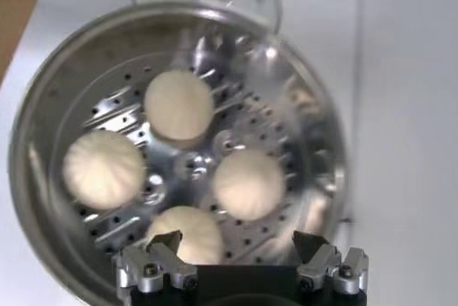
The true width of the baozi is 7 centimetres.
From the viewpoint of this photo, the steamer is 27 centimetres away.
